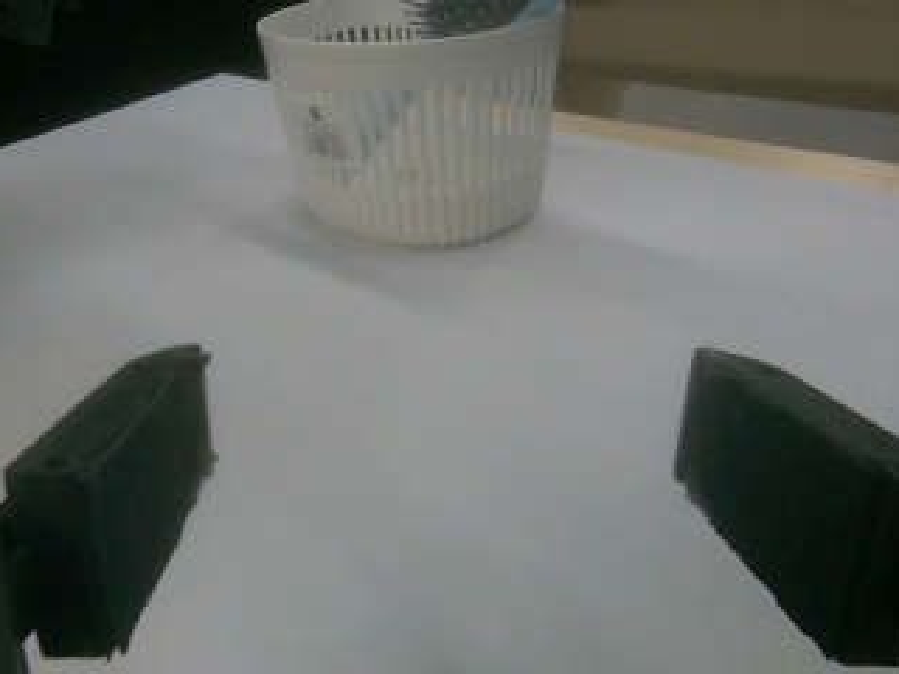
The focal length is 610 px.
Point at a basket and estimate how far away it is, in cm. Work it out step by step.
Pixel: (420, 127)
Edge pixels: (282, 123), (549, 123)
Size in the image = 549 - 282 = 267 px
Actual size ~ 13.7 cm
Distance from the camera = focal length * actual size / size in the image = 610 * 13.7 / 267 = 31.3 cm
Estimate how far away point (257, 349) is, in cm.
26.2
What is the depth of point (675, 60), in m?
1.537
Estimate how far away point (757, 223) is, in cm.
31.1
